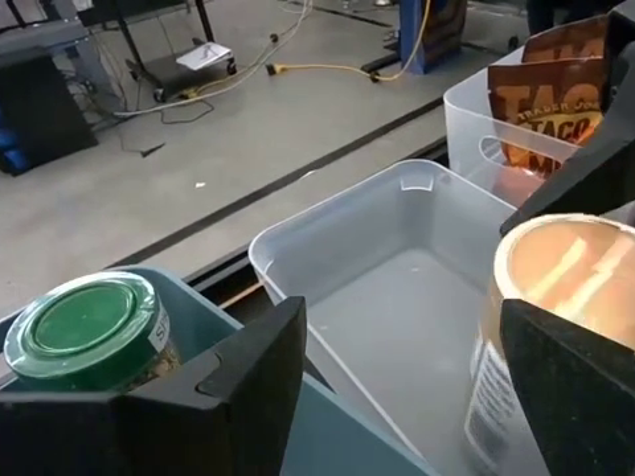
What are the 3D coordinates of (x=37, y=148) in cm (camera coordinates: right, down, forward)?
(-143.0, -45.8, 232.0)

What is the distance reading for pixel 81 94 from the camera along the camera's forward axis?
2636 mm

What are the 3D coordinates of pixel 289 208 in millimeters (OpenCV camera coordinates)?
(-111, -120, 1759)

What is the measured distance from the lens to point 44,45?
2.263m

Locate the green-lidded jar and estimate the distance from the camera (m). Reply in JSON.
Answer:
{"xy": [85, 329], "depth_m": 0.139}

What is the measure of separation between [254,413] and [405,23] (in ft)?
9.364

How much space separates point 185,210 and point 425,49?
1717 mm

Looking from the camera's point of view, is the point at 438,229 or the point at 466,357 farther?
the point at 438,229

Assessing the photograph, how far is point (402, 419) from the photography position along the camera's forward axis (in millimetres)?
210

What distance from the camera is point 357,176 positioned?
1862 mm

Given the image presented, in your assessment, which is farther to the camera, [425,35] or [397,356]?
[425,35]

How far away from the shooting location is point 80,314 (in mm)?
145

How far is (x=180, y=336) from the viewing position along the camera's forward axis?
208 mm

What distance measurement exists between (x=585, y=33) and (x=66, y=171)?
8.195 ft

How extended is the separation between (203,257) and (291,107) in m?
1.209

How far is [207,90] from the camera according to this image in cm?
281.3

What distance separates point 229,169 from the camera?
2056 mm

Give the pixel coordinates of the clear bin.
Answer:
[364, 286]

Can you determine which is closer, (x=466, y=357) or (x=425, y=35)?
(x=466, y=357)
